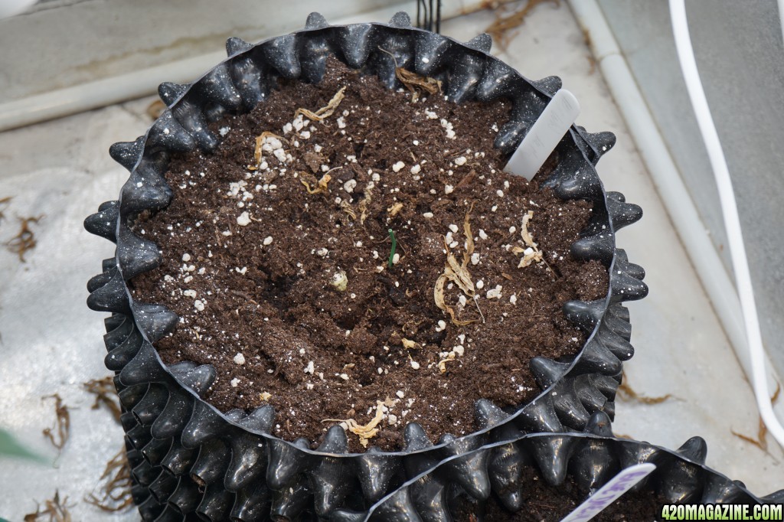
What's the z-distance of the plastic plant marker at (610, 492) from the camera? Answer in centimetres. 63.1
